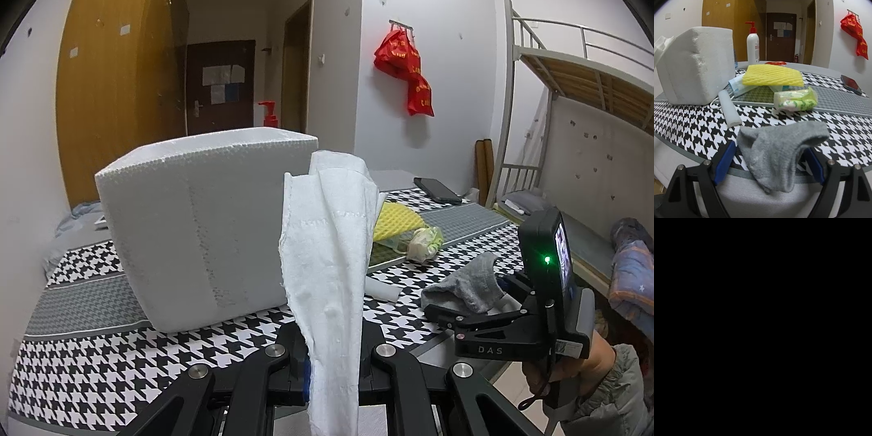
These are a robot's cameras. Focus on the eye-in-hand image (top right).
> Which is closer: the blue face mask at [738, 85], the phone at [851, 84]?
the blue face mask
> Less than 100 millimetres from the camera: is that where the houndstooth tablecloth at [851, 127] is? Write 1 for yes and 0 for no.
0
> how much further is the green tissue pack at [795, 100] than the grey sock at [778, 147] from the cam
81 millimetres
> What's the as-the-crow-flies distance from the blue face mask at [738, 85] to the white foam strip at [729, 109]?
62 millimetres
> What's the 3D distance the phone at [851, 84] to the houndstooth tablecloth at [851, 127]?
257 millimetres
